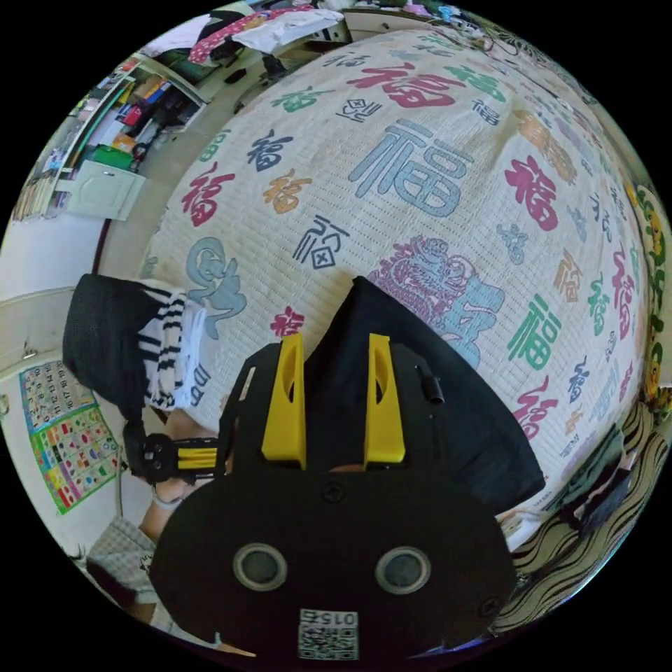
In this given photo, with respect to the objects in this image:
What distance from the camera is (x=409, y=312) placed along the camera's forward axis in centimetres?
20.8

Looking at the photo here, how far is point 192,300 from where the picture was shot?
25.4 cm

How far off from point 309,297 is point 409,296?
0.388 ft

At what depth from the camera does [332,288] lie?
22.5 cm

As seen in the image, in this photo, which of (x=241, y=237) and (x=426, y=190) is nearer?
(x=426, y=190)

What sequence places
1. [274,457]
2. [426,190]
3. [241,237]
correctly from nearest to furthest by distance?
[274,457] → [426,190] → [241,237]

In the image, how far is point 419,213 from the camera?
0.191 meters

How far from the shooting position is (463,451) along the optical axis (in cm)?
21.7

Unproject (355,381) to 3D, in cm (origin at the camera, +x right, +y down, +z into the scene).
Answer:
(2.2, 4.8, 23.0)

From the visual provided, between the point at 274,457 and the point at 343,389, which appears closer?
the point at 274,457

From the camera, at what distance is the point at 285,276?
0.764ft

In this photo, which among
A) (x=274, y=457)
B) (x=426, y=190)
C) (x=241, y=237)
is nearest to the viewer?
(x=274, y=457)

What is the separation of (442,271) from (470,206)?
0.098m

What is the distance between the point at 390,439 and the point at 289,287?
21.4 centimetres

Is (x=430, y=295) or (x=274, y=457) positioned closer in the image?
(x=274, y=457)

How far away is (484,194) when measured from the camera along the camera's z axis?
0.167 meters

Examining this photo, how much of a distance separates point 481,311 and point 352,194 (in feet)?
0.688

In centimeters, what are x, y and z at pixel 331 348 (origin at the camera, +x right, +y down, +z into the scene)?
(-0.7, 0.8, 22.8)

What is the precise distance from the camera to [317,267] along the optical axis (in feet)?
0.733

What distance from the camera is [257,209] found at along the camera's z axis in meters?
0.223

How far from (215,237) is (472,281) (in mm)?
357

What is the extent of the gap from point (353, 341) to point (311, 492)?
0.184m

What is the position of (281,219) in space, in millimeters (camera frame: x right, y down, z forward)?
(-72, -157, 220)
